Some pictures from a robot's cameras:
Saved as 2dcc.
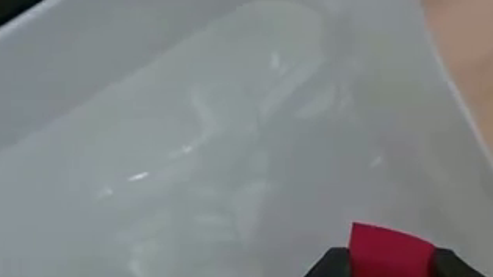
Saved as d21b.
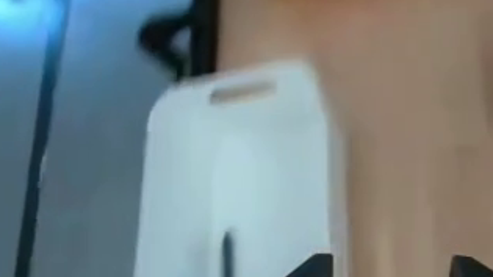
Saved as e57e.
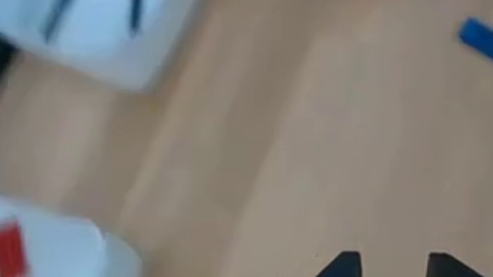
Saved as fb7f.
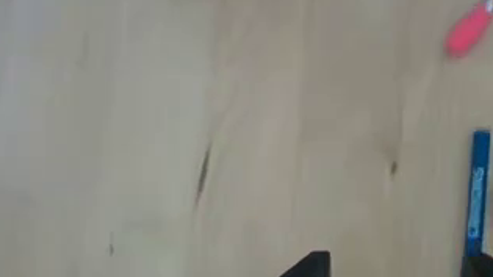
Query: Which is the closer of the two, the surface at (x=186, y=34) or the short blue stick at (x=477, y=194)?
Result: The short blue stick at (x=477, y=194).
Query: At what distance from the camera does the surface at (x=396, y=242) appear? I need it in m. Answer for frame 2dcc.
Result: 0.099 meters.
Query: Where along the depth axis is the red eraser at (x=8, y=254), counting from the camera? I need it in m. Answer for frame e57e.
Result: 0.423 meters.
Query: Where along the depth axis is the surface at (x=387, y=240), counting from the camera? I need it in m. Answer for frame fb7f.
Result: 0.224 meters.
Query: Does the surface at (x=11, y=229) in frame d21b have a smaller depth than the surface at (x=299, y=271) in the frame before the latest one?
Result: No.
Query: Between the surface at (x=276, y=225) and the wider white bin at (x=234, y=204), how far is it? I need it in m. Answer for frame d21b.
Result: 0.047 meters.
